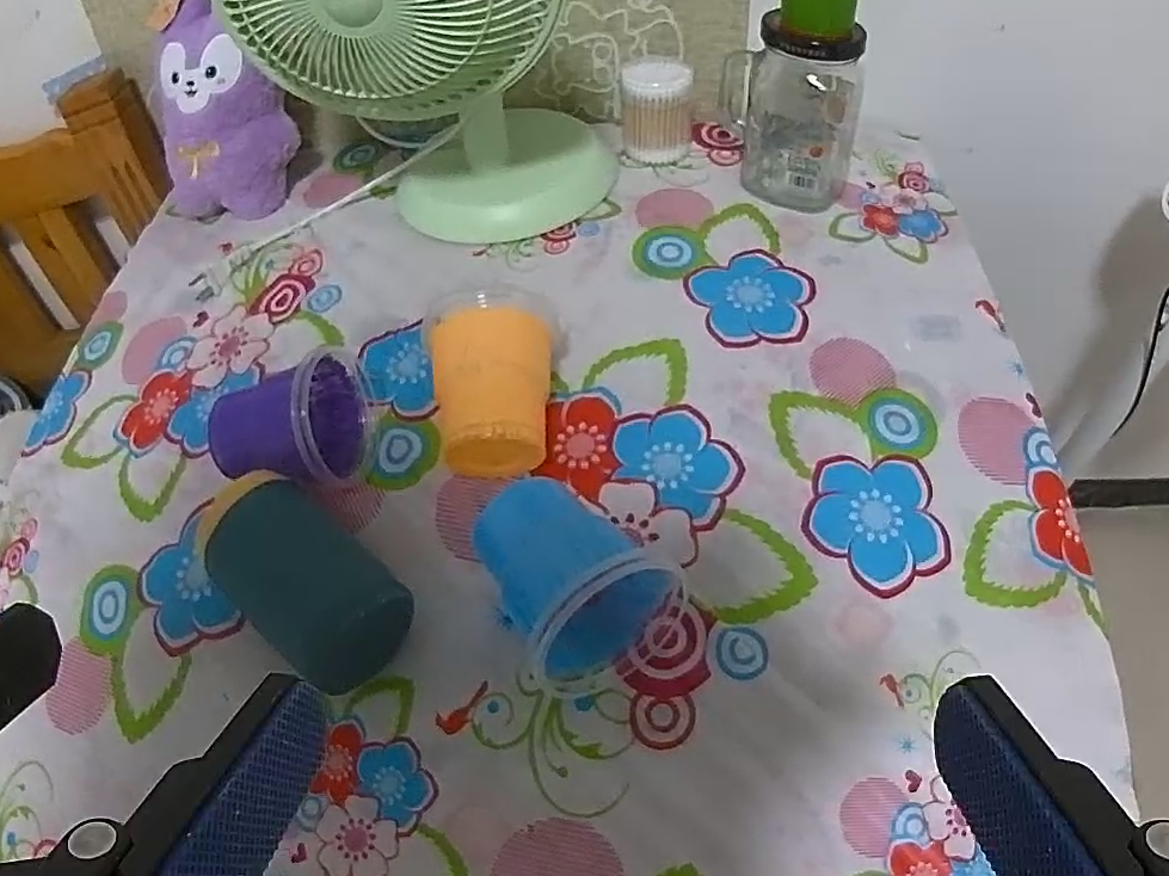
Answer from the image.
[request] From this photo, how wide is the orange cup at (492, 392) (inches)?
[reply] Approximately 2.4 inches.
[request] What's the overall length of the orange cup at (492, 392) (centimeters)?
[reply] I'd put the orange cup at (492, 392) at 9.2 centimeters.
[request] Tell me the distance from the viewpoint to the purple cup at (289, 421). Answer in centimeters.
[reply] Looks like 33.8 centimeters.
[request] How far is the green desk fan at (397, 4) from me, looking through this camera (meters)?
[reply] It's about 0.315 meters away.
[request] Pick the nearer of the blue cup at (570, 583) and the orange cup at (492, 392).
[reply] It looks like the blue cup is nearer.
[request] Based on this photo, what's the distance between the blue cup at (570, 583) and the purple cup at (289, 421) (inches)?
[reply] Looks like 6.7 inches.
